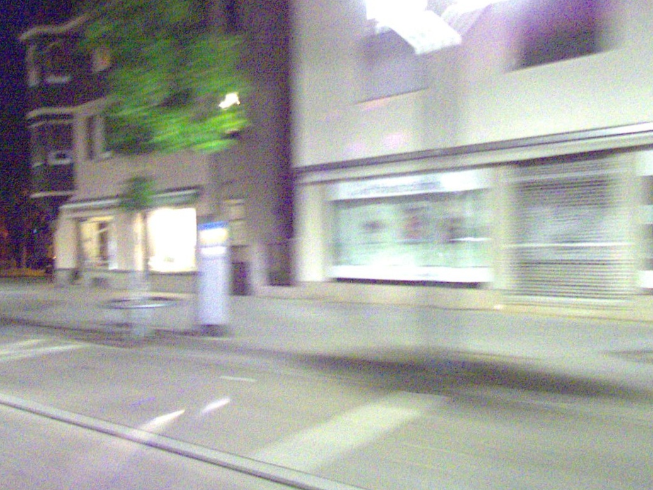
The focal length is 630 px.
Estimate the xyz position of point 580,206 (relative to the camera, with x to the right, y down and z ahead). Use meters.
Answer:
(4.84, -0.71, 12.81)

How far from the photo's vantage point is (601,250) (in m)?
12.7

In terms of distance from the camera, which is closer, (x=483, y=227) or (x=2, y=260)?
(x=483, y=227)

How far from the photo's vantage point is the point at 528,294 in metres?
12.1

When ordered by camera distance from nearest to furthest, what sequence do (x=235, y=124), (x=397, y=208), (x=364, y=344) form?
(x=364, y=344), (x=235, y=124), (x=397, y=208)

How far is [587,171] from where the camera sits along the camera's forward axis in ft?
37.4

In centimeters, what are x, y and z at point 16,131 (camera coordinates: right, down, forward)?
(-2195, -787, 4236)

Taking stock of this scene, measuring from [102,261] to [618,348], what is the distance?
22.0 meters

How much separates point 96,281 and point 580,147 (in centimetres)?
1609

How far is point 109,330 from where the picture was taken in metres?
10.6

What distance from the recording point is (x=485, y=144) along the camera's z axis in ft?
39.5

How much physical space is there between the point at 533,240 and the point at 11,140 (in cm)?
3977

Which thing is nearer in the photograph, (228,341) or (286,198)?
(228,341)

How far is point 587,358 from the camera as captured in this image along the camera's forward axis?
25.6 feet

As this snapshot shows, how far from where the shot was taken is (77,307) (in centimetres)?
1477

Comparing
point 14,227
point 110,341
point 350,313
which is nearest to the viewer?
point 110,341

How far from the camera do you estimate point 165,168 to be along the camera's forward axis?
61.2ft

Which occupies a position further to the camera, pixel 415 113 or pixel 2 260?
pixel 2 260

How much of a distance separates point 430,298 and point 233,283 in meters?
6.42

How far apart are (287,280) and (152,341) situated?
6.94 meters

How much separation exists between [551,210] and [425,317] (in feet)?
12.2

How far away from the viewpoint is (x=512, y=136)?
468 inches

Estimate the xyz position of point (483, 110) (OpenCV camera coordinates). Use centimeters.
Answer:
(291, -246, 1228)
